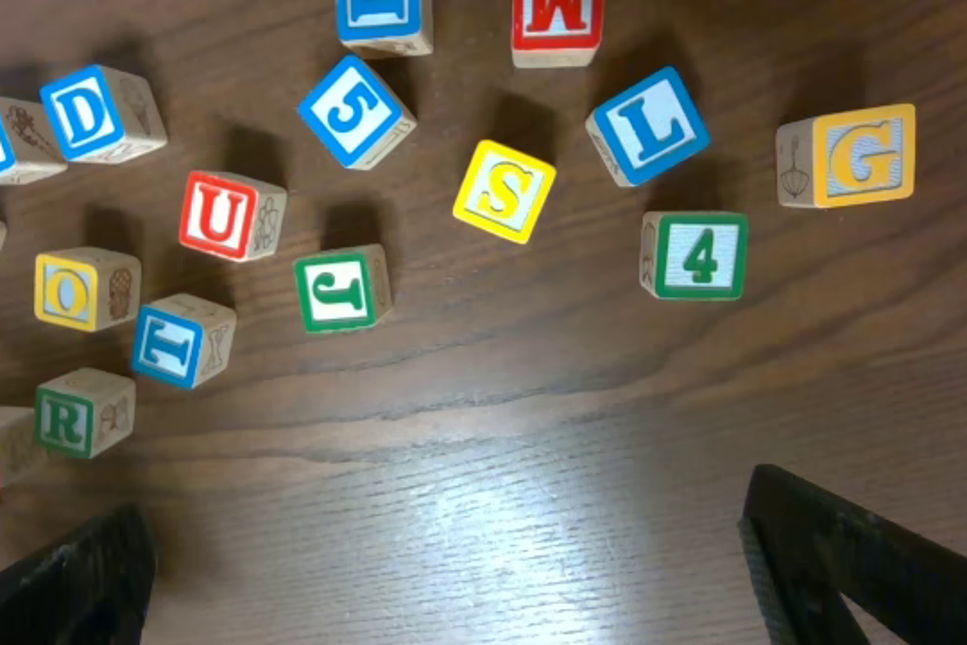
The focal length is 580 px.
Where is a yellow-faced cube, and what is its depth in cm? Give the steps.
Pixel: (509, 180)
Edges: (488, 230), (519, 153)
Span in the image = √((519 - 488)² + (230 - 153)²) = 83 px
Physical span ≈ 2.9 cm
Depth = focal length · physical span / span in the image = 580 · 2.9 / 83 = 20.3 cm
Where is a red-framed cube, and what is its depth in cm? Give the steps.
Pixel: (233, 205)
Edges: (182, 206), (281, 227)
Span in the image = √((281 - 182)² + (227 - 206)²) = 101 px
Physical span ≈ 4.0 cm
Depth = focal length · physical span / span in the image = 580 · 4.0 / 101 = 23.0 cm
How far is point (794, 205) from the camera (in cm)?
21.0
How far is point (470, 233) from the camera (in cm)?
24.5
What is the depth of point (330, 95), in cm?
21.3
